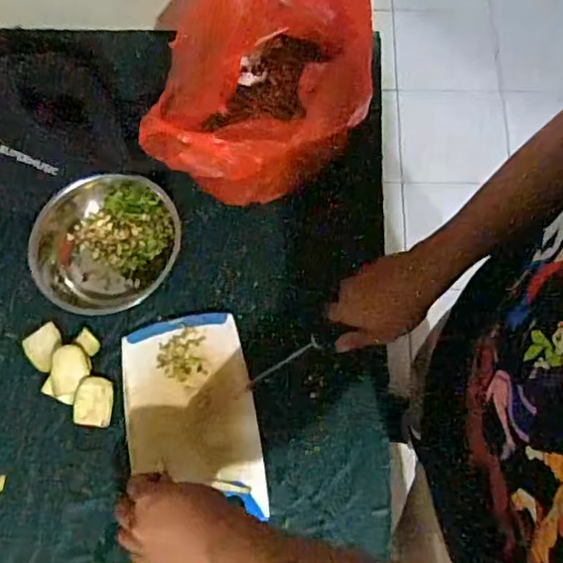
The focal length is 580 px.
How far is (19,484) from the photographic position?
0.694m

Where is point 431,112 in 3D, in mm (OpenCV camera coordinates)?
(412, -464, 1543)

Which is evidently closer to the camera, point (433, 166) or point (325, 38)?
point (325, 38)

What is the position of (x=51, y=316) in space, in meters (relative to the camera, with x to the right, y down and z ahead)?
(-0.286, 0.040, 0.740)

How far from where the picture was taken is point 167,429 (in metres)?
0.697

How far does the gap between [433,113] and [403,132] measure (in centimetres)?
10.3

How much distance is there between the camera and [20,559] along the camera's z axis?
2.197 ft

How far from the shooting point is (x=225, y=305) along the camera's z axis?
0.736 meters

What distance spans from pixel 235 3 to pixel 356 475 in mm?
589

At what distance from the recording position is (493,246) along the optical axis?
0.524 metres

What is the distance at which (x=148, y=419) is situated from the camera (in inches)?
27.60

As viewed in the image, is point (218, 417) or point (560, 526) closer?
point (560, 526)

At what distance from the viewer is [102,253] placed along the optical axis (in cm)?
75.7

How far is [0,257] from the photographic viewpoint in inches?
29.07

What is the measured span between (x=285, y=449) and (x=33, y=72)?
1.839 ft

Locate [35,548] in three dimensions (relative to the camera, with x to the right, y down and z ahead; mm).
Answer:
(-266, 285, 673)

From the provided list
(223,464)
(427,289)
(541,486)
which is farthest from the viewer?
(223,464)

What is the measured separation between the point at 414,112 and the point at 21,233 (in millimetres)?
1120

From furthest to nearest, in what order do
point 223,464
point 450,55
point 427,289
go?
point 450,55
point 223,464
point 427,289

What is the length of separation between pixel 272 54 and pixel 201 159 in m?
0.255

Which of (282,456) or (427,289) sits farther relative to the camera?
(282,456)

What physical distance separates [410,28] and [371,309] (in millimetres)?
1003

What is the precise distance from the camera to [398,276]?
0.585 meters
